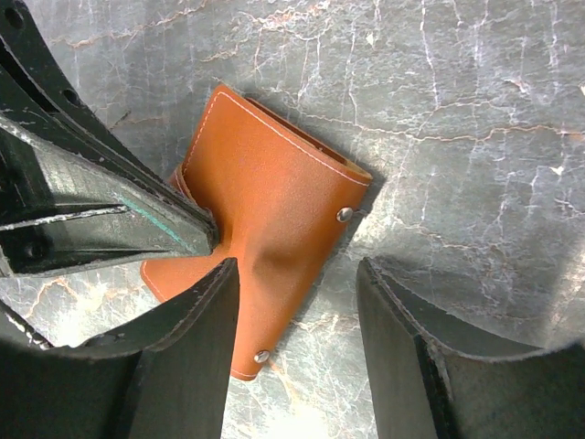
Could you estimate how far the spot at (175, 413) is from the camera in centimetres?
around 7.4 cm

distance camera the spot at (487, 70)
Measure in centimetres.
around 12.6 cm

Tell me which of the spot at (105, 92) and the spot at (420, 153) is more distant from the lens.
the spot at (105, 92)

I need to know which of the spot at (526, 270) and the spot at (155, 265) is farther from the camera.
the spot at (155, 265)

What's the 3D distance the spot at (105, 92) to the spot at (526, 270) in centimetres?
around 22.9 cm

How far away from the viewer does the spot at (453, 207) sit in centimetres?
around 13.4 cm

